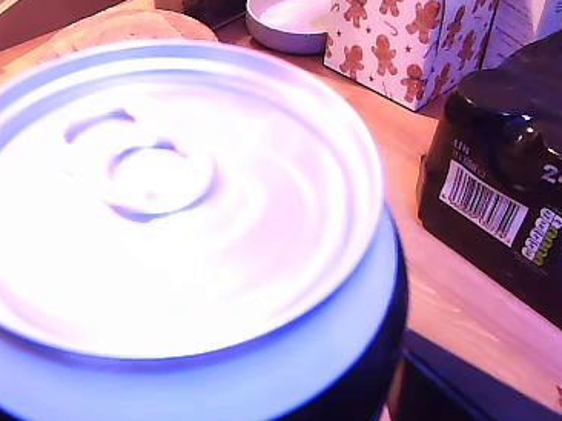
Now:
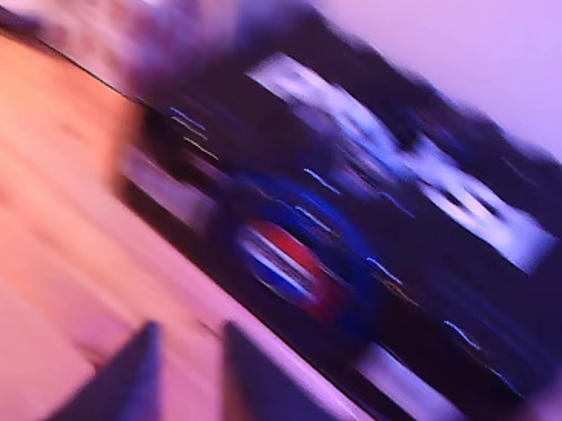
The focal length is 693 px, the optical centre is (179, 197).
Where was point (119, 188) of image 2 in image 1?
[433, 217]
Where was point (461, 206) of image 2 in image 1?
out of view
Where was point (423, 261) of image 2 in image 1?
out of view
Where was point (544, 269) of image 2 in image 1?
out of view
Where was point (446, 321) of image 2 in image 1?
out of view
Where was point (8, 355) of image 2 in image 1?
hidden
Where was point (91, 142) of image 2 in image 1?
[390, 168]
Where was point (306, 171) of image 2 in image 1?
out of view
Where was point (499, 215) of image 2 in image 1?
out of view
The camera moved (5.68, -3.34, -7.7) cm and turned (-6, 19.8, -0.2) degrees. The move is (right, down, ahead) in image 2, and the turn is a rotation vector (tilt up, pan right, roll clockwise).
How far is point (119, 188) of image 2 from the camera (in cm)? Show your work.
Match in image 1: (433, 217)
Lens distortion: small
Without the rotation = (433, 217) rotated by (6, -19.8, 0.2) degrees = (183, 145)
Disparity in x = 183 - 119 = 64 px
Pixels from centre = 183 - 179 = 4 px
Depth = (focal length * move right - pixels from centre * move ahead) / disparity = (693 * 5.68 - 4 * (-7.7)) / 64 = (3936.24 - (-30.8)) / 64 = 3967.04 / 64 = 62.0 cm
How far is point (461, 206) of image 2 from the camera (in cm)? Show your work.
Match in image 1: out of view, so can't triangulate
Depth ≈ 54.6 cm
